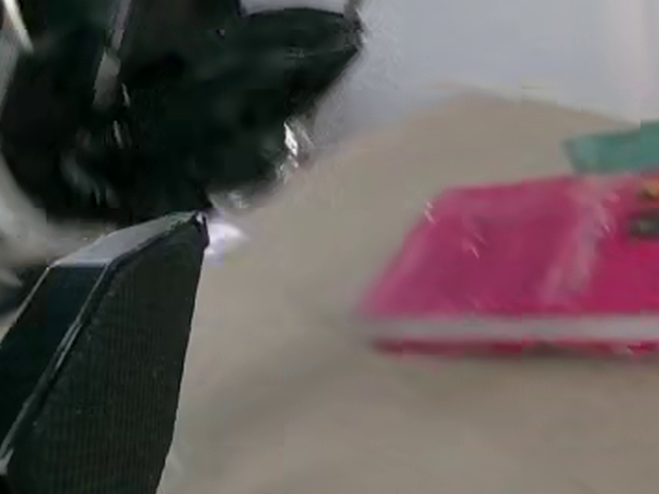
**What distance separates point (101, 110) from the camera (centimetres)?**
About 21.3 cm.

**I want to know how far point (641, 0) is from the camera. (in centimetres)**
I'd estimate 80.6 cm.

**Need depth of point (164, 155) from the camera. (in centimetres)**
The camera is 21.8 cm from point (164, 155).

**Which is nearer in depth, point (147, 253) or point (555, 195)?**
Looks like point (147, 253).

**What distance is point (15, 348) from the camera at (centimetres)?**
Maybe 6.9 cm.

